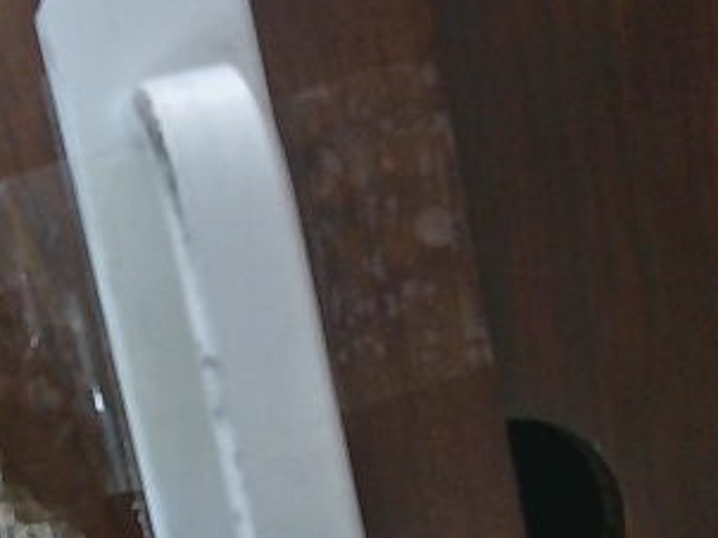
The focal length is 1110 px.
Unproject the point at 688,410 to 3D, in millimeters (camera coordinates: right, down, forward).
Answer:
(54, 24, 193)

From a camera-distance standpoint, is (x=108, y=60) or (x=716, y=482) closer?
(x=108, y=60)

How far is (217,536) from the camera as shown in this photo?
148 mm

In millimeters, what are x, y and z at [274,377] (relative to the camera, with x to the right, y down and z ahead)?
(-10, 12, 127)

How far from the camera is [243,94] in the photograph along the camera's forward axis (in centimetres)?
13.2

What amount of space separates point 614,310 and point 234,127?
0.281 ft

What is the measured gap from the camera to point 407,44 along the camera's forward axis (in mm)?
167

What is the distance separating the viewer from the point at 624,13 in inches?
7.40

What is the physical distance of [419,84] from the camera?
167 mm

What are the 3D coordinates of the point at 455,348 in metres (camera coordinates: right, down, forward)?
(0.014, 0.012, 0.170)

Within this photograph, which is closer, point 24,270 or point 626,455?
point 24,270

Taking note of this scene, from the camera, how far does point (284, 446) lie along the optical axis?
0.13 m

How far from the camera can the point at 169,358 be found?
0.487ft

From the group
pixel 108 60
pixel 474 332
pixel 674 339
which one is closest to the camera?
pixel 108 60

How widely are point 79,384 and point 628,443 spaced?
3.63 inches

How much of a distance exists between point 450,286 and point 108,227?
0.172 feet

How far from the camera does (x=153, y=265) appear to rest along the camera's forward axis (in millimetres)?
147

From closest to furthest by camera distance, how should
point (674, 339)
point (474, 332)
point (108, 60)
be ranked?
point (108, 60) < point (474, 332) < point (674, 339)

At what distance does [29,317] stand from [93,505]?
2.9 centimetres

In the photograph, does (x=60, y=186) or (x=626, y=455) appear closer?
(x=60, y=186)

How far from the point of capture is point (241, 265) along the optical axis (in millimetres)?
126
